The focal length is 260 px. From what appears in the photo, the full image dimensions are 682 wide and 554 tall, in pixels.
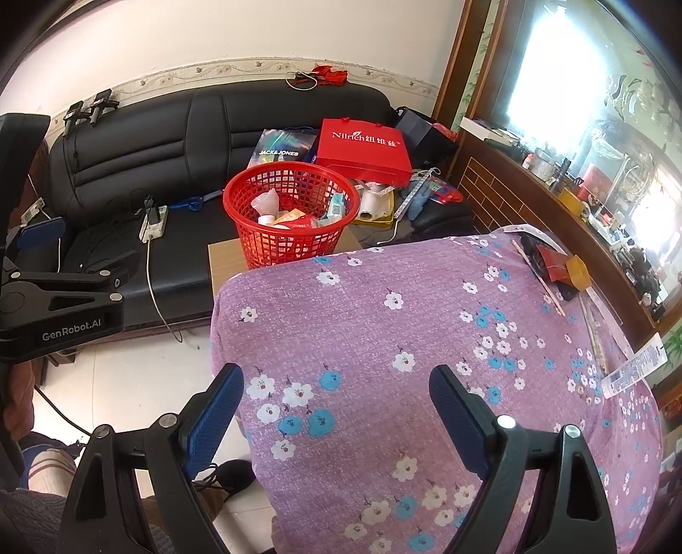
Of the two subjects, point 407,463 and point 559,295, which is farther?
point 559,295

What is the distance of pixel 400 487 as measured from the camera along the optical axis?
18.0cm

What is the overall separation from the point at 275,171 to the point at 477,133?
993mm

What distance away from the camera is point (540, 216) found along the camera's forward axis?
0.717 metres

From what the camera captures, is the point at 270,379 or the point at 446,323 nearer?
the point at 270,379

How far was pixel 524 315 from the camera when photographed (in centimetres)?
34.2

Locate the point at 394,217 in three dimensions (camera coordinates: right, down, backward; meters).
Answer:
(0.202, -0.269, -0.869)

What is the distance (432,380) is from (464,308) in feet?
0.840

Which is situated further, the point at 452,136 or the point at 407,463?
the point at 452,136

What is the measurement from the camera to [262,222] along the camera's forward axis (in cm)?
42.3

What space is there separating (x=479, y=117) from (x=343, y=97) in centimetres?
67.8

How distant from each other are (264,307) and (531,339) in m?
0.380

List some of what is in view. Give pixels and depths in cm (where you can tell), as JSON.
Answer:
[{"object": "purple floral tablecloth", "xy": [384, 324], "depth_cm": 28.9}, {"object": "red basket", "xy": [290, 213]}]

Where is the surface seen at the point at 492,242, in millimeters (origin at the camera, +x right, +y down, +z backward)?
(301, -101, -433)

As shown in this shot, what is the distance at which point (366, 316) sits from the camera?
29.1 centimetres

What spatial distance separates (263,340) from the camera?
0.245 meters

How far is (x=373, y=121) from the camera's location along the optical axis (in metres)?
1.075

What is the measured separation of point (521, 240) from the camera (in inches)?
18.42
